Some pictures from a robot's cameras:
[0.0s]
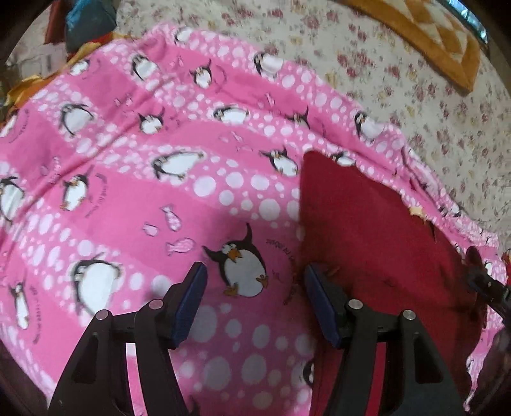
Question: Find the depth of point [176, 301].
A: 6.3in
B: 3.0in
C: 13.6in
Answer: B

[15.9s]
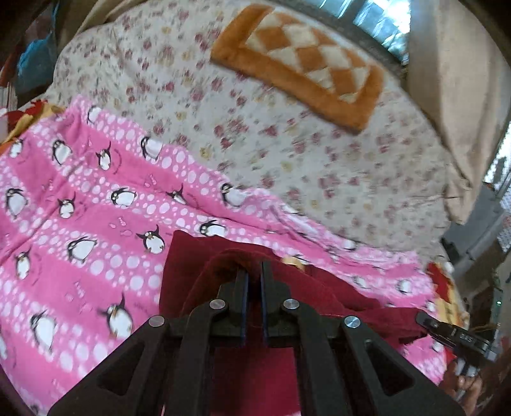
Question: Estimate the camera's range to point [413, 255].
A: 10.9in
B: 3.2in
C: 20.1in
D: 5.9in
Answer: C

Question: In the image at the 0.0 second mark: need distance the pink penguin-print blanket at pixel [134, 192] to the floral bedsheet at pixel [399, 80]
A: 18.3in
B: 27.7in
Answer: A

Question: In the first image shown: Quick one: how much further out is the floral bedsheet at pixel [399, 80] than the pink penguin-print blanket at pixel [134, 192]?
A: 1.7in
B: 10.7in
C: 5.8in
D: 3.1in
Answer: D

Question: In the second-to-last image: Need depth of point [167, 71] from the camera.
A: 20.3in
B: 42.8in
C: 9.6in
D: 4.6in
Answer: C

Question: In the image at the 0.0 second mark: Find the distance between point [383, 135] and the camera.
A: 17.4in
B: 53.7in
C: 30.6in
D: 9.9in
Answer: D

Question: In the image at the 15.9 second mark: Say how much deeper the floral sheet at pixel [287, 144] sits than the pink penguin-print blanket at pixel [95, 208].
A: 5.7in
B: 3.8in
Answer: A

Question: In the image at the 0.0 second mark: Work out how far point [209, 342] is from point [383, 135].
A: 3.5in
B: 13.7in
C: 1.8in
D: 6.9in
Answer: B

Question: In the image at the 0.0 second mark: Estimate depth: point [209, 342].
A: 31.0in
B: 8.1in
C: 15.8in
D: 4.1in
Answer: D

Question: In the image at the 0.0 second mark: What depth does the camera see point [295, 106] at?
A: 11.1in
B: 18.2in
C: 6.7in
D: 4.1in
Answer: A

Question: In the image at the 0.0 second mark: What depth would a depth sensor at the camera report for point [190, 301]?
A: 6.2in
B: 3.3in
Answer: B

